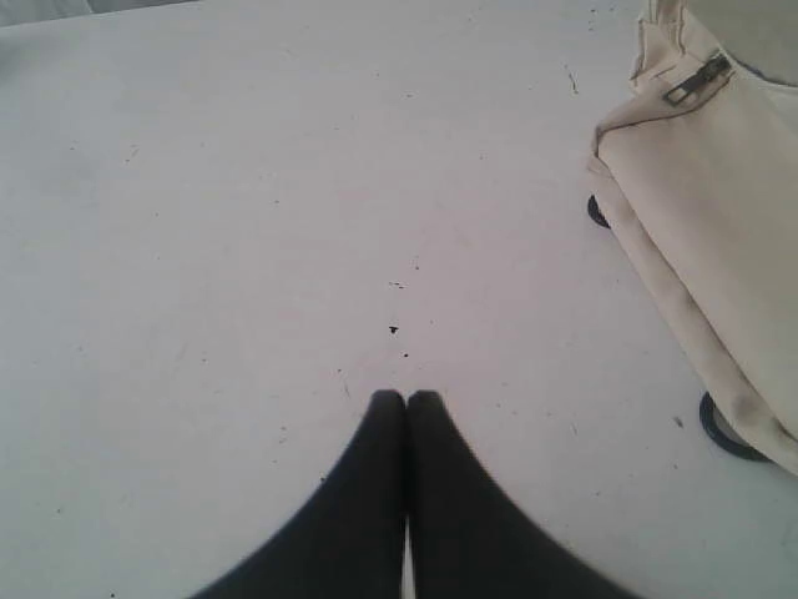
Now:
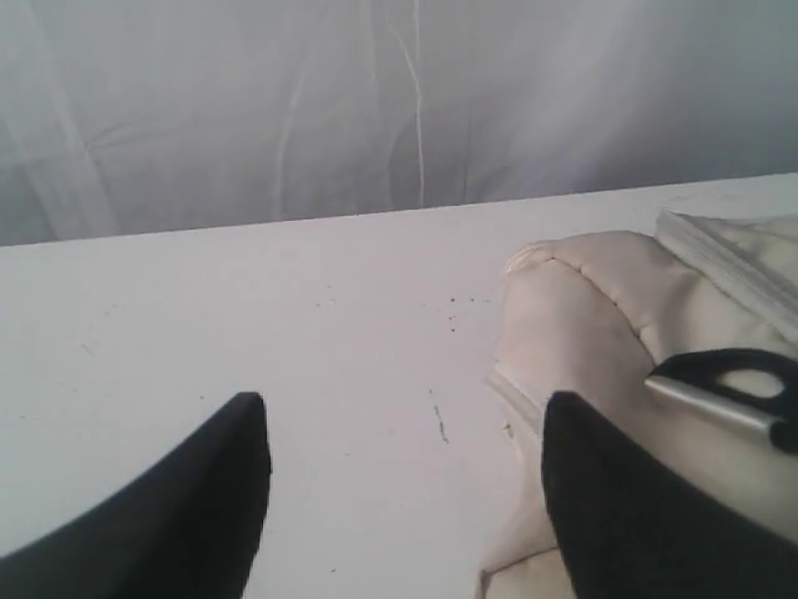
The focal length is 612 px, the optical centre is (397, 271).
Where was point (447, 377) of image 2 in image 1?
[581, 57]
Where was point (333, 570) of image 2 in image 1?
[474, 157]
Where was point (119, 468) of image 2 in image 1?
[313, 111]
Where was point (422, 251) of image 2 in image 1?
out of view
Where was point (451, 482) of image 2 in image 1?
[577, 114]
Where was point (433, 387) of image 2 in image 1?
[567, 63]
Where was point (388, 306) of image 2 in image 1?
[531, 18]
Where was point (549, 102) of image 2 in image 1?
out of view
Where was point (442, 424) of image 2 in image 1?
[572, 84]
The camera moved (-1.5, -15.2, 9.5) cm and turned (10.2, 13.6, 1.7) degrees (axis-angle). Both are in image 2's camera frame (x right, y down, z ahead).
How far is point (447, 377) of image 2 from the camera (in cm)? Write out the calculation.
Match in image 1: (581, 57)
Lens distortion: small
Corrected for the turn = (581, 57) rotated by (-10.2, -13.6, -1.7) degrees = (421, 177)
Parallax in y = 177 - 377 = -200 px
Pixels from centre = 177 - 271 = -94 px
Depth = (focal length * move down - pixels from centre * move ahead) / parallax = (612 * (-15.2) - (-94) * 9.5) / (-200) = (-9302.4 - (-893)) / (-200) = -8409.4 / (-200) = 42.0 cm
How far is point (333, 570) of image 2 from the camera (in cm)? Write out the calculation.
Match in image 1: (474, 157)
Lens distortion: small
Corrected for the turn = (474, 157) rotated by (-10.2, -13.6, -1.7) degrees = (326, 268)
Parallax in y = 268 - 570 = -302 px
Pixels from centre = 268 - 271 = -3 px
Depth = (focal length * move down - pixels from centre * move ahead) / parallax = (612 * (-15.2) - (-3) * 9.5) / (-302) = (-9302.4 - (-28.5)) / (-302) = -9273.9 / (-302) = 30.7 cm
